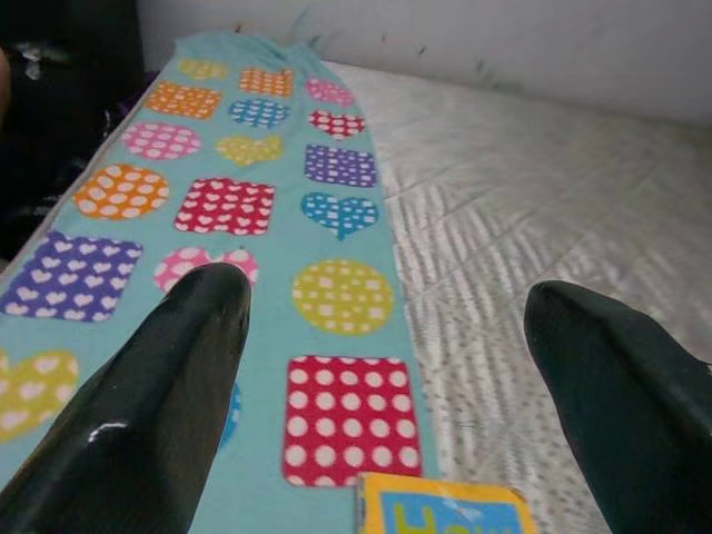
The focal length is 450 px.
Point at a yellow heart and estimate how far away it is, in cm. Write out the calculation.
Pixel: (246, 150)
Opposite edges: (218, 151), (283, 150)
Apparent span = √((283 - 218)² + (151 - 150)²) = 65 px
Actual span ≈ 11.2 cm
Depth = focal length × actual span / apparent span = 450 × 11.2 / 65 = 77.5 cm
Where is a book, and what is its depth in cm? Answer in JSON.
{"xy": [396, 505], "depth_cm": 38.3}
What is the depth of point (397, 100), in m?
1.12
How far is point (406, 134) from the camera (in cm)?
98.0
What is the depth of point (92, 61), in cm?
96.7
